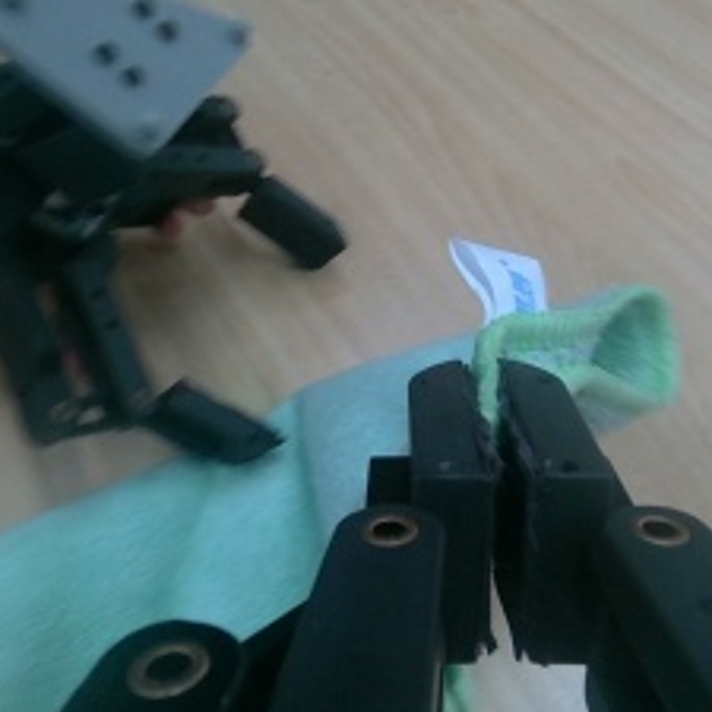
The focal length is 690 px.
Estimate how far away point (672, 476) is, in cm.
23.1
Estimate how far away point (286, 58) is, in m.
0.379
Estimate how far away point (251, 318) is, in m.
0.275
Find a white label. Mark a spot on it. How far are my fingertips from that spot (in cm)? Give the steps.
Where the fingertips would meet: at (474, 419), depth: about 11.2 cm
White label: at (507, 280), depth: about 28.2 cm
Forward = object depth - fingertip depth = 28.2 - 11.2 = 17.0 cm
Right of the fingertips: about 2.7 cm
Down from the fingertips: about -4.7 cm
Total distance = sqrt(forward^2 + right^2 + down^2) = sqrt(17.0^2 + 2.7^2 + (-4.7)^2) = 17.8 cm
